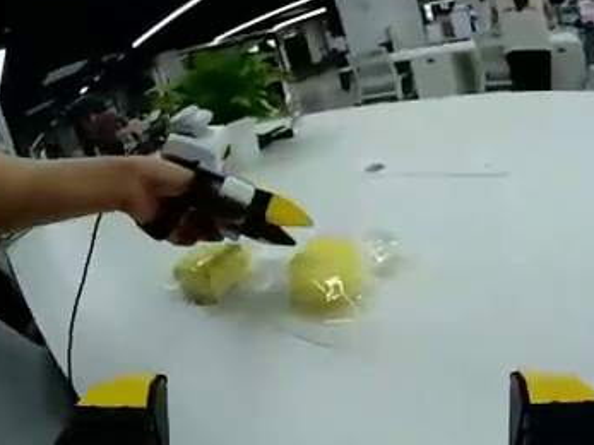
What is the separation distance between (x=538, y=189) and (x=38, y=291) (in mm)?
1011

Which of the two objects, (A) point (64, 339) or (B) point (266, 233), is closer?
(B) point (266, 233)

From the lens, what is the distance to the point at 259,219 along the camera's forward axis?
38.9 cm

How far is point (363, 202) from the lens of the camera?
0.547 m

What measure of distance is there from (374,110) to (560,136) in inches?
26.15

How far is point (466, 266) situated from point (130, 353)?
1.312 ft

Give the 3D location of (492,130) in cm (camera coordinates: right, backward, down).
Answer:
(39.9, -65.4, -19.2)

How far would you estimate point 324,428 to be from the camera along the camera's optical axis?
237 millimetres

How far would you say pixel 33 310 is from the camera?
0.607 metres

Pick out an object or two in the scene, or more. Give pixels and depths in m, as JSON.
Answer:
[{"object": "table", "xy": [589, 261], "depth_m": 0.268}, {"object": "potted plant", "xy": [228, 81], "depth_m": 0.844}]

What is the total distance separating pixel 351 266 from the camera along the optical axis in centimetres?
35.0

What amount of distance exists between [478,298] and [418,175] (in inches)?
12.40

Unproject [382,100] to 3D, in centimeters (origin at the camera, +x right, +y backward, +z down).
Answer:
(83.4, -339.1, -122.4)

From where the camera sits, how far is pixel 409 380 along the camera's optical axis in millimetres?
249

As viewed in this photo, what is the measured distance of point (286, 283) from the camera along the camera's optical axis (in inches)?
16.74

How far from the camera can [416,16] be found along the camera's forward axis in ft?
15.890

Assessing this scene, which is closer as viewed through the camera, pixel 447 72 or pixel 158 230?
pixel 158 230
